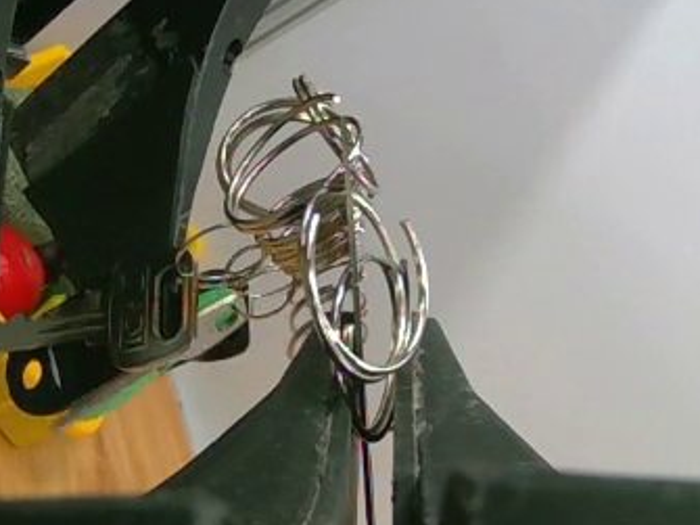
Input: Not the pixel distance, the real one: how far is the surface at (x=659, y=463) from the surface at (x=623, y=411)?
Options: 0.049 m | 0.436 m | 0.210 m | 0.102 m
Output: 0.049 m
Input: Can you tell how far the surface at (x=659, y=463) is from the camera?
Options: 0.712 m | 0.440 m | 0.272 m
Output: 0.712 m
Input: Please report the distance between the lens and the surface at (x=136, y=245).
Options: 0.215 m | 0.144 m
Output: 0.215 m
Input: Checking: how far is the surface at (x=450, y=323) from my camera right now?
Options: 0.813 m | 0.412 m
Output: 0.813 m
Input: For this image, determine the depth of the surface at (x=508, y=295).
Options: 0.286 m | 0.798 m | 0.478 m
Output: 0.798 m
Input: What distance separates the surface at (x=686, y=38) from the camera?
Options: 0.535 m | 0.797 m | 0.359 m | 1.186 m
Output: 0.797 m
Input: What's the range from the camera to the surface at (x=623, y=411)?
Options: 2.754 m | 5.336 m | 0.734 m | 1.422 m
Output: 0.734 m
